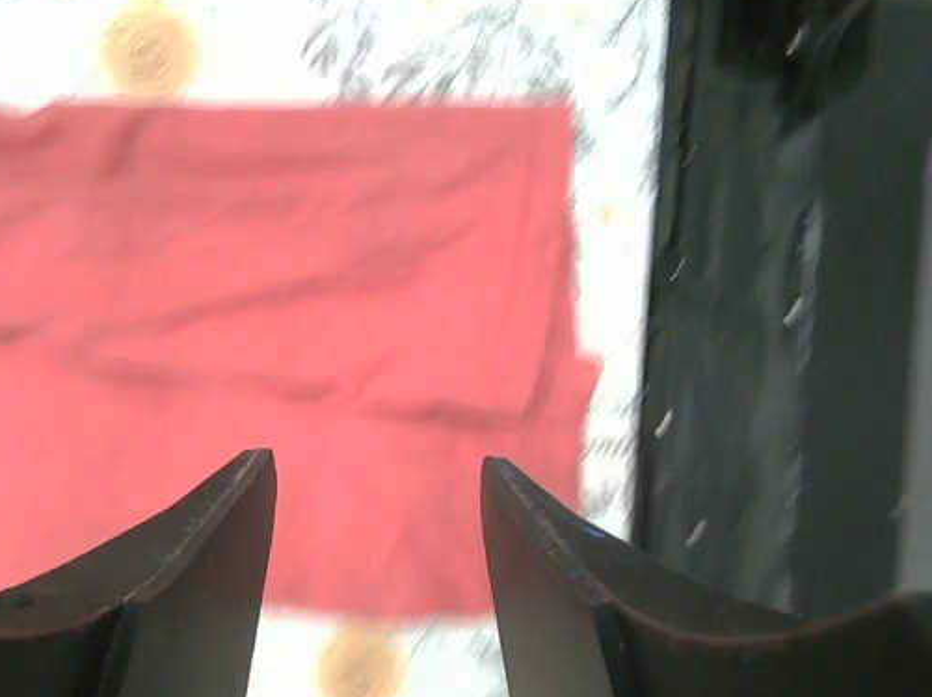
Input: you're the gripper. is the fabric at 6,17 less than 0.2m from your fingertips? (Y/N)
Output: N
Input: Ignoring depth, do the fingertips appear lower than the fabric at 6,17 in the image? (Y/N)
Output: Y
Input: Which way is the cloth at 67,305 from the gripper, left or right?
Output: left
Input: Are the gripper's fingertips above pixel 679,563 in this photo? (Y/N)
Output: Y
